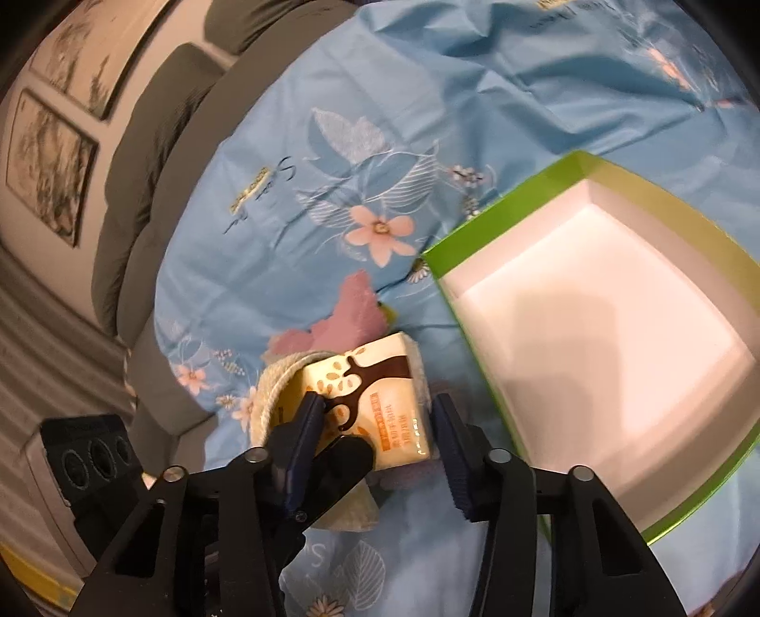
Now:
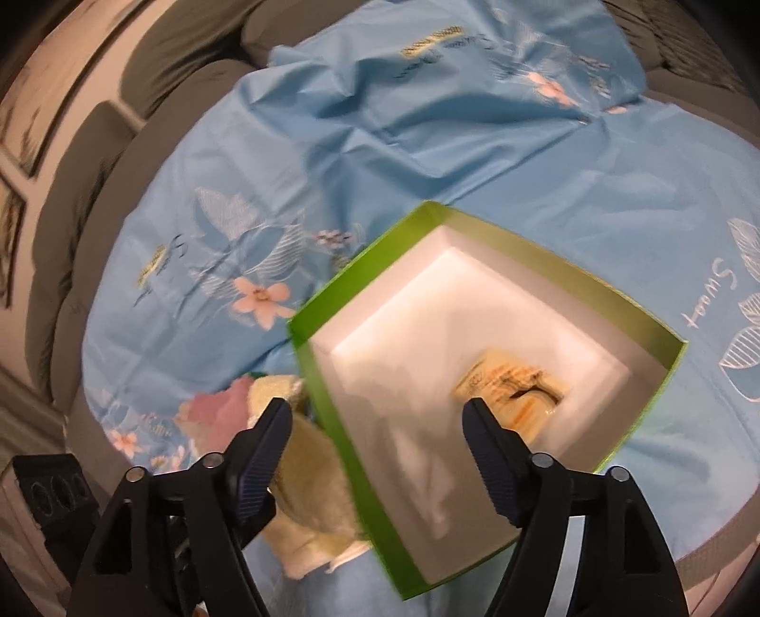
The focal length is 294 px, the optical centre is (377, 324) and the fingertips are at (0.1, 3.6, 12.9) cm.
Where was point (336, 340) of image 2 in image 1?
[468, 282]
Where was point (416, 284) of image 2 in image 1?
[556, 235]
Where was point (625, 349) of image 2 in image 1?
[755, 336]
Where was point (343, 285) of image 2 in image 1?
[484, 224]
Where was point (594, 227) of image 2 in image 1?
[728, 213]
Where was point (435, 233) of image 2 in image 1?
[579, 185]
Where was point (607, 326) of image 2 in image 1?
[744, 309]
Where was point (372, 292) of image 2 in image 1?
[514, 235]
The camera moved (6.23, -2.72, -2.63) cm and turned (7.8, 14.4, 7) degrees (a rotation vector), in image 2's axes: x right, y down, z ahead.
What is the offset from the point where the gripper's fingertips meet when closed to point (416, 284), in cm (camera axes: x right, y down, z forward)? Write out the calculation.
Match in image 1: (556, 235)
Lens distortion: too large to triangulate
Depth ≈ 32.8 cm
Right of the camera = (x - centre x) * depth / focal length = (416 - 377) * 32.8 / 294 = 4.4 cm
Down from the camera = (y - centre y) * depth / focal length = (284 - 324) * 32.8 / 294 = -4.5 cm
From the fingertips = (right, down, depth) - fingertips = (4.4, -4.5, 32.8) - (0.1, 3.6, 12.9) = (4.3, -8.1, 19.9) cm
Between the fingers? no
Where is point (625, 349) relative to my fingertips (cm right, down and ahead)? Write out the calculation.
Match in image 1: (755, 336)
Lens distortion: too large to triangulate
Depth ≈ 14.9 cm
Right of the camera ≈ 17.2 cm
Down from the camera ≈ 1.7 cm
From the fingertips = (right, down, depth) - fingertips = (17.2, 1.7, 14.9) - (0.1, 3.6, 12.9) = (17.1, -1.9, 2.0) cm
Between the fingers? no
